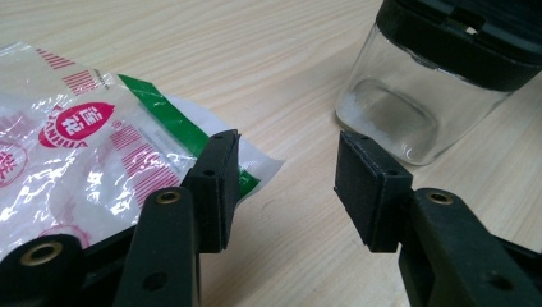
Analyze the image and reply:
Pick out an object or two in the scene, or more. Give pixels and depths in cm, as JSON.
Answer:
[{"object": "jar", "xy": [409, 102], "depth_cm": 15.2}, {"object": "bag", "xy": [83, 146], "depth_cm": 10.9}]

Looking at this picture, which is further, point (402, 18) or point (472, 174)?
point (472, 174)

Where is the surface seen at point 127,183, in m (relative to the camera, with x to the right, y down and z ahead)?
(-0.053, 0.011, 0.102)

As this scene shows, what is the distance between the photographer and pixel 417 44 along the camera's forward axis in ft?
0.42

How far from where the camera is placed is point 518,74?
0.11 m

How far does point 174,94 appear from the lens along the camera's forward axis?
0.592ft

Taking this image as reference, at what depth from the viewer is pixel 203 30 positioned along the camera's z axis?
0.740 ft

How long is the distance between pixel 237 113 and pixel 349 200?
0.10m

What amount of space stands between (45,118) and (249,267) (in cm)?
10.8

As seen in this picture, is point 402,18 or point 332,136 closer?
point 402,18

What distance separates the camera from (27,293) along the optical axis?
48 millimetres

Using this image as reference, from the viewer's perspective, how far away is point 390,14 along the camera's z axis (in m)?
0.13

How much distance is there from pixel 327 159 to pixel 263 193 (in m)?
0.05

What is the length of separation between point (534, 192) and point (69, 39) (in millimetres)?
334

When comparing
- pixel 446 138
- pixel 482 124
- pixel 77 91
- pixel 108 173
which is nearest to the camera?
pixel 108 173

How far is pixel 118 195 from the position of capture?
100 millimetres

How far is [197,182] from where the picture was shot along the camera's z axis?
7.4 centimetres

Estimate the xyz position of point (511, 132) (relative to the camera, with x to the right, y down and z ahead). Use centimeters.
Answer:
(18.9, -1.7, 21.5)
